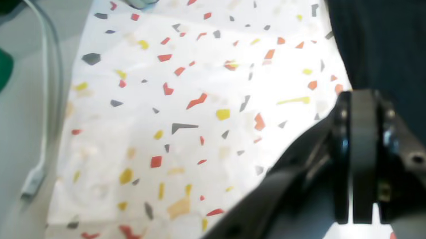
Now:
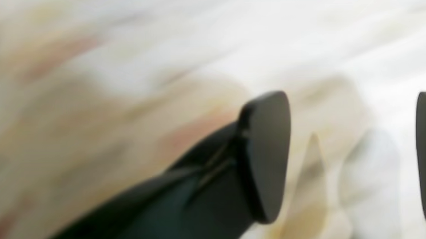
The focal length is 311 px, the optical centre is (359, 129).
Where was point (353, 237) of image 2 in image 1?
out of view
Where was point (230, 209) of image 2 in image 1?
on the gripper
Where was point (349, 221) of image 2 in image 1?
out of view
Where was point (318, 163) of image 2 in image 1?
out of view
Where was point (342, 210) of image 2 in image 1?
out of view
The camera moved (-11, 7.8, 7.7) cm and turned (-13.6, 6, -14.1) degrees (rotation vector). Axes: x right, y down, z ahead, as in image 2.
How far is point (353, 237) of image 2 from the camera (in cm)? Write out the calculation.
Match in image 1: out of view, so can't triangulate
Depth by eye ≈ 14.3 cm
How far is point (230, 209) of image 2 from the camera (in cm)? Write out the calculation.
Match in image 1: it moves with the camera, so can't triangulate
Depth by eye ≈ 8.3 cm
